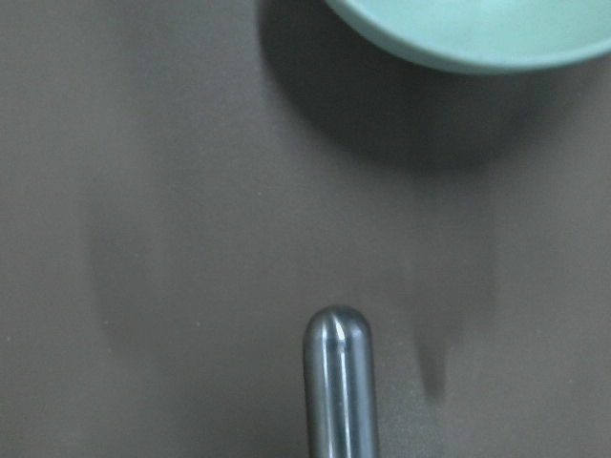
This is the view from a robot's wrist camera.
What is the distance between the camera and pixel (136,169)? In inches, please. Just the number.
6.7

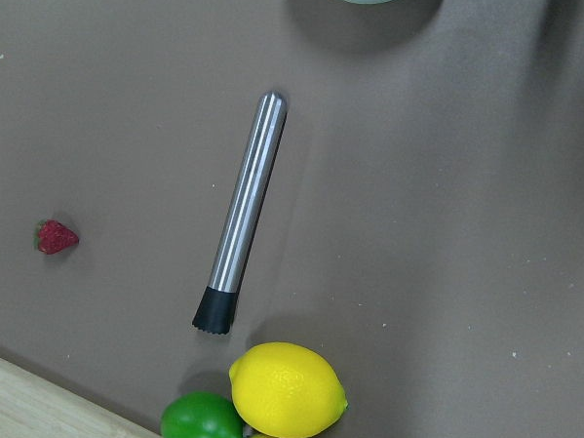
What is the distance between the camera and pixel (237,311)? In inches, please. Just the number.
15.5

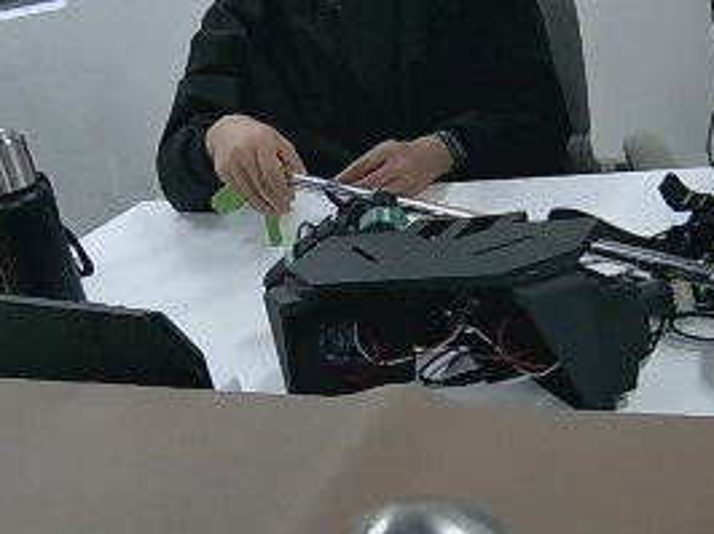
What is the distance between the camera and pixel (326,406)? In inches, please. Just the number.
32.3

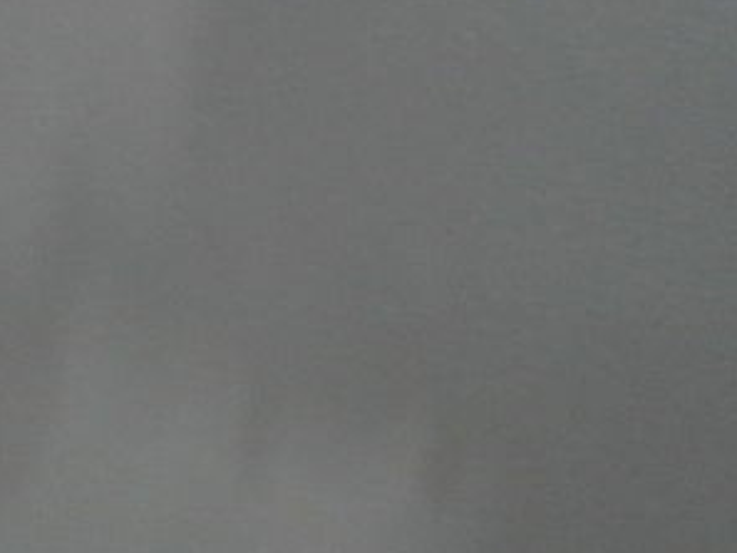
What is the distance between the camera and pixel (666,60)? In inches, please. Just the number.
9.9

